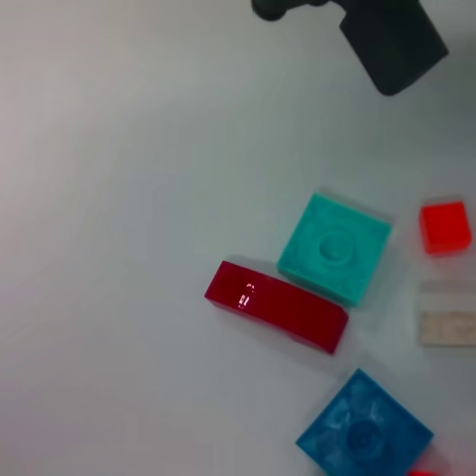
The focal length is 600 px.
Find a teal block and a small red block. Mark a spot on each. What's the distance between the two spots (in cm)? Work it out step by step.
Teal block: pixel (335, 245), depth ≈ 21.5 cm
Small red block: pixel (239, 290), depth ≈ 21.0 cm
Gap in the image plane ≈ 3.7 cm
Depth gap = 21.5 - 21.0 = 0.5 cm
Total distance = √(gap in the image plane² + depth gap²) = √(3.7² + 0.5²) = 3.7 cm
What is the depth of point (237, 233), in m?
0.227
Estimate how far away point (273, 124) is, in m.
0.244
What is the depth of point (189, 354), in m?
0.211
